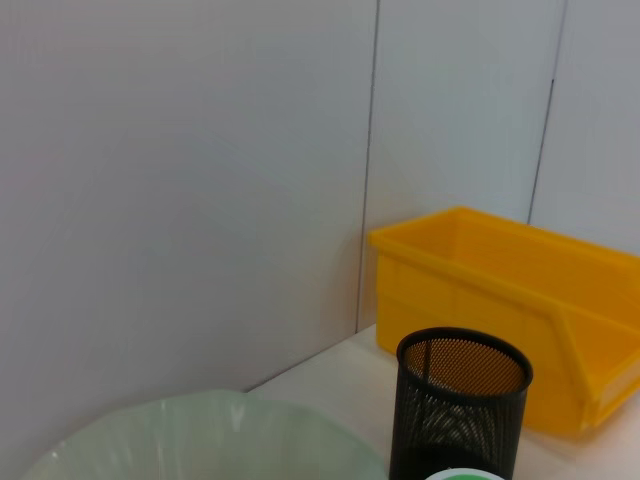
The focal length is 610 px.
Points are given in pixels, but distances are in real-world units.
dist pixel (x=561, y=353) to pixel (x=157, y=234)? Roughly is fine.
11 inches

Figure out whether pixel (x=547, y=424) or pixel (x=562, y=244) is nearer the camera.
Pixel (x=547, y=424)

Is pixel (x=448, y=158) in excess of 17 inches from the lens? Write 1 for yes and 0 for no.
1

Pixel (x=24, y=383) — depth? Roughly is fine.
14 inches

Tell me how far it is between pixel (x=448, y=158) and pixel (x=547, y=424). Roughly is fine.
12 inches

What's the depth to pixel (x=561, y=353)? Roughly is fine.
17 inches

